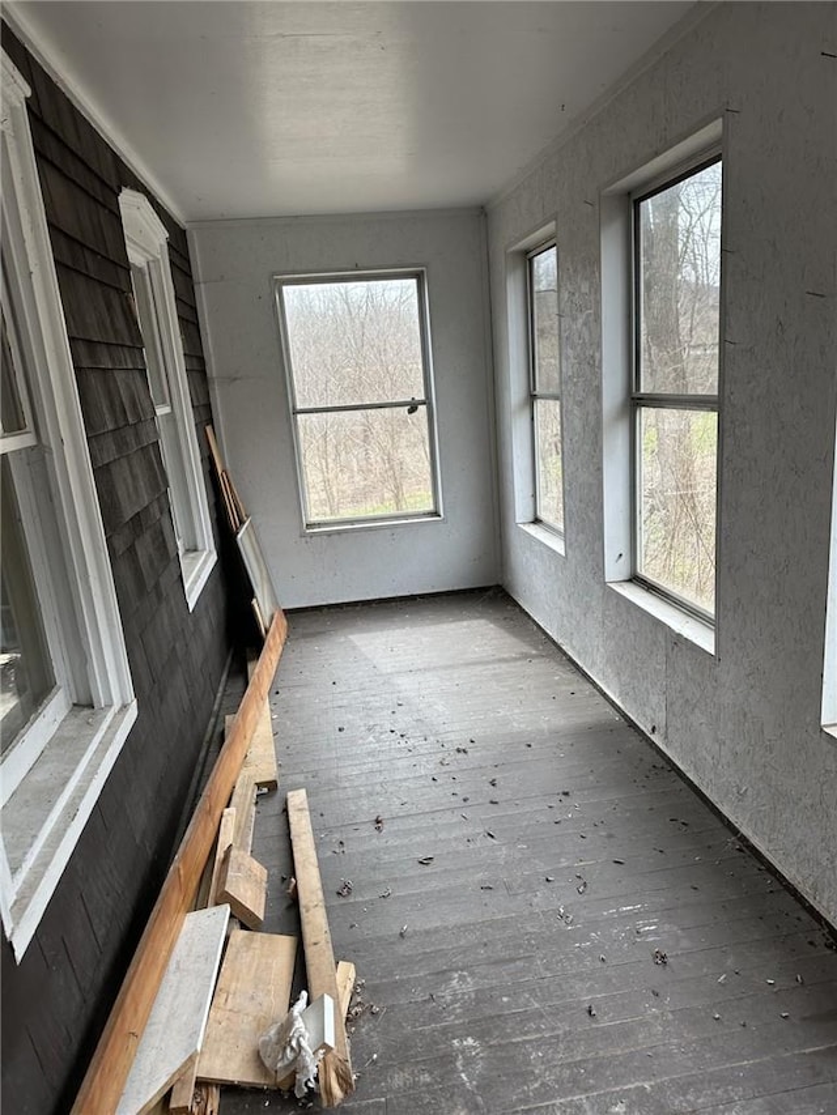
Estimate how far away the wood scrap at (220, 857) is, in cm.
237.2
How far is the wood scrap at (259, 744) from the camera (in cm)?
306.2
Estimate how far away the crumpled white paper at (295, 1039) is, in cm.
167.3
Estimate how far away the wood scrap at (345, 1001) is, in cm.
192.4
